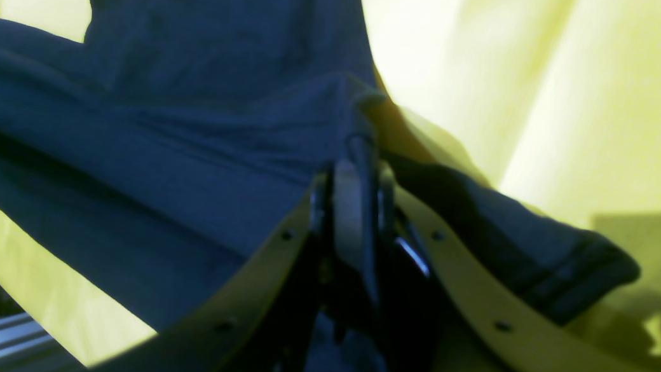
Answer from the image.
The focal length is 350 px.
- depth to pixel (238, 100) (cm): 21
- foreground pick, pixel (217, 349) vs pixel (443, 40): pixel (217, 349)
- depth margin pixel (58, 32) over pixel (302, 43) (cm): 12
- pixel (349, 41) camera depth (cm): 18
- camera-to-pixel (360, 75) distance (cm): 17
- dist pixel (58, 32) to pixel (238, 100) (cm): 21
